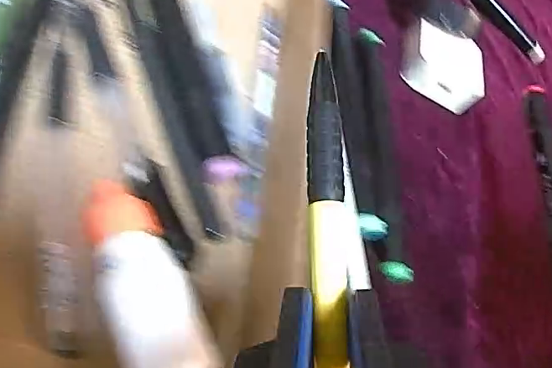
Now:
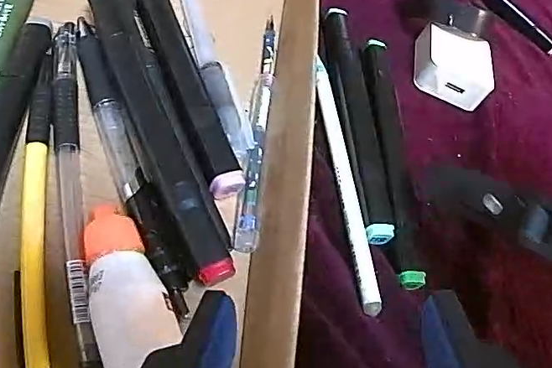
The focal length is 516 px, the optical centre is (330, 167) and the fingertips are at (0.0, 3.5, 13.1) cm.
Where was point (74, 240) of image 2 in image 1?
[71, 218]
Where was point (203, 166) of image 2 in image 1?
[201, 150]
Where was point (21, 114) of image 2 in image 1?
[16, 84]
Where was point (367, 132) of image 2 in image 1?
[359, 125]
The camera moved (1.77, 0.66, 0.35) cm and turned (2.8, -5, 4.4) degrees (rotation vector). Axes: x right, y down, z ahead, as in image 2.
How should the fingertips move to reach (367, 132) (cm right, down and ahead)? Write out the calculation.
Same point in image 1: (359, 125)
Lens distortion: small
With the camera's turn undone = (359, 125) rotated by (-2.8, 5, -4.4) degrees = (402, 146)
Parallax in x = 402 − 367 = 35 px
Pixels from centre = 402 − 330 = 72 px
Depth = (focal length × move right − pixels from centre × move ahead) ÷ parallax = (516 × 1.77 − 72 × 0.35) ÷ 35 = (913.32 − 25.2) ÷ 35 = 888.12 ÷ 35 = 25.4 cm
Right of the camera = (x − centre x) × depth ÷ focal length = (367 − 330) × 25.4 ÷ 516 = 1.8 cm
Down from the camera = (y − centre y) × depth ÷ focal length = (132 − 167) × 25.4 ÷ 516 = -1.7 cm
From the fingertips = (right, down, depth) − fingertips = (1.8, -1.7, 25.4) − (0.0, 3.5, 13.1) = (1.8, -5.2, 12.3) cm
Between the fingers? no
